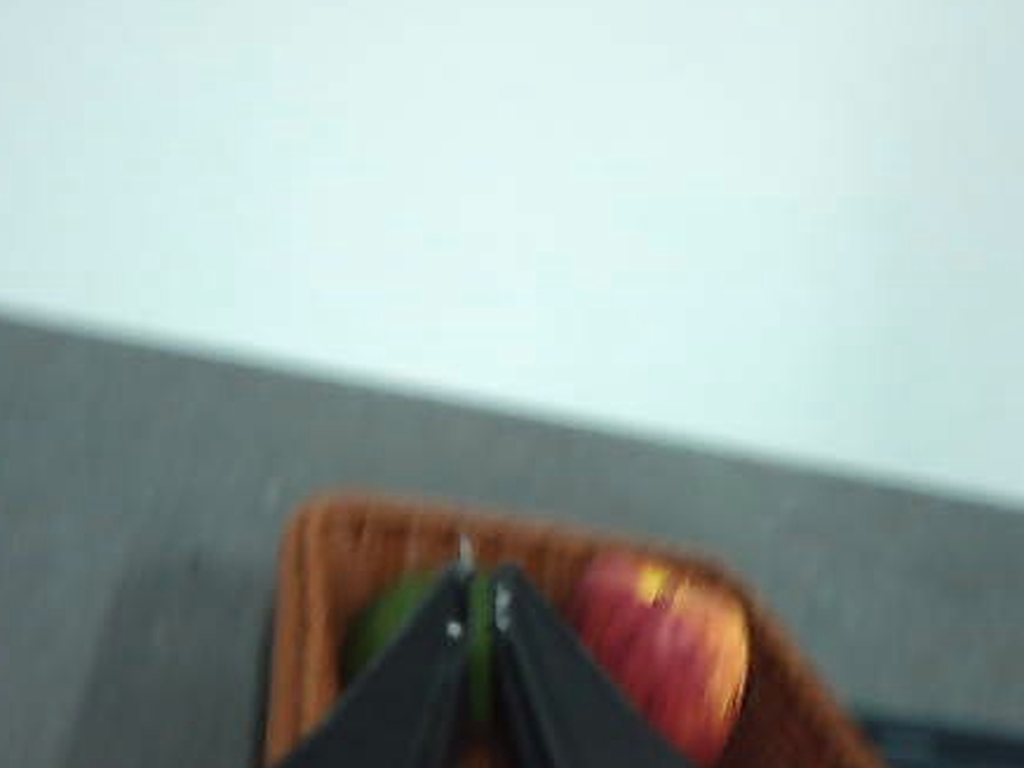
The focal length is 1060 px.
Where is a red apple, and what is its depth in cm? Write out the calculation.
Pixel: (665, 632)
Edge pixels: (593, 561), (739, 708)
Span in pixels = sqrt((739 - 593)^2 + (708 - 561)^2) = 207 px
Real span ≈ 7.1 cm
Depth = focal length * real span / span in pixels = 1060 * 7.1 / 207 = 36.4 cm
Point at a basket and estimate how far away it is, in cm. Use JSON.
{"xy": [797, 766], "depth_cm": 36.5}
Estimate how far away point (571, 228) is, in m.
0.76
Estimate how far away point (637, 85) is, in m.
0.73
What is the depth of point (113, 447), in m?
0.57
